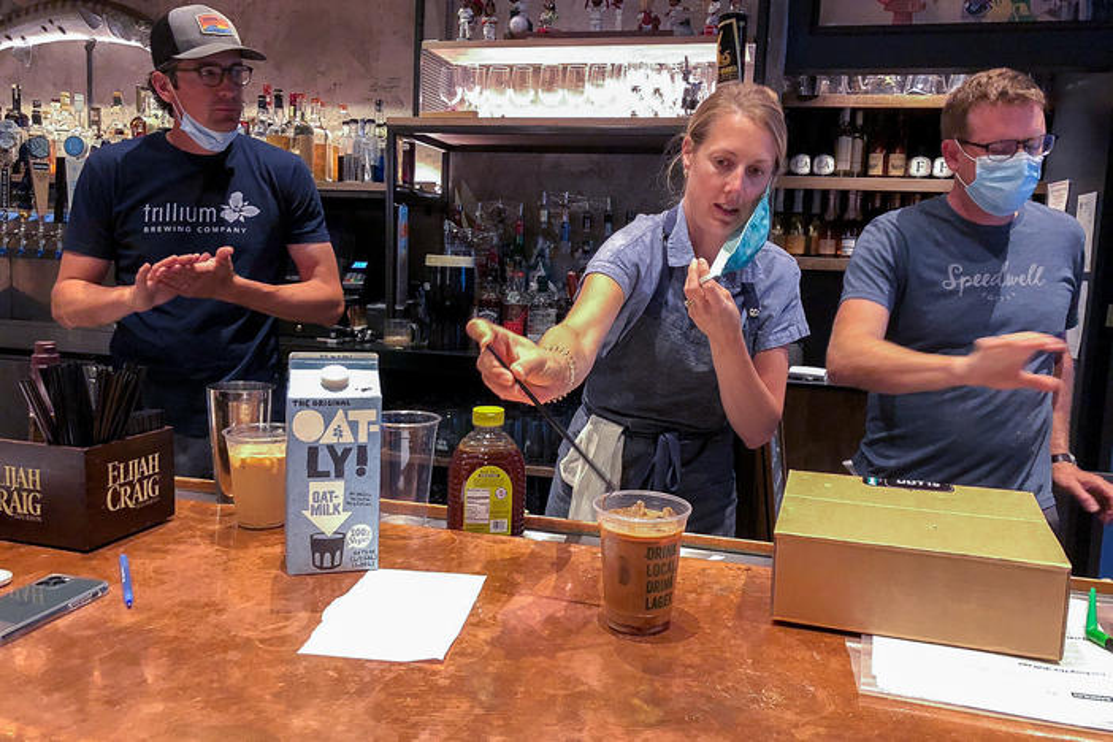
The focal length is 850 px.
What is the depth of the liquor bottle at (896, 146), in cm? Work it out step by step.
Edges: (896, 116), (896, 177)
Real span ~ 26.1 cm
Apparent span = 177 - 116 = 61 px
Distance from the camera = focal length * real span / apparent span = 850 * 26.1 / 61 = 363.7 cm
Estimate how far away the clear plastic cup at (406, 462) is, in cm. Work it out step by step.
Edges: (413, 410), (402, 503)
Real span ~ 15.5 cm
Apparent span = sqrt((413 - 402)**2 + (503 - 410)**2) = 94 px
Distance from the camera = focal length * real span / apparent span = 850 * 15.5 / 94 = 140.2 cm
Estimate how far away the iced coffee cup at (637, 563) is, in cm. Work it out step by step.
Edges: (641, 490), (641, 635)
Real span ~ 17.9 cm
Apparent span = 635 - 490 = 145 px
Distance from the camera = focal length * real span / apparent span = 850 * 17.9 / 145 = 104.9 cm
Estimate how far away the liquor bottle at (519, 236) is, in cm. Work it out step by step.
Edges: (519, 203), (519, 269)
Real span ~ 31.9 cm
Apparent span = 269 - 203 = 66 px
Distance from the camera = focal length * real span / apparent span = 850 * 31.9 / 66 = 410.8 cm
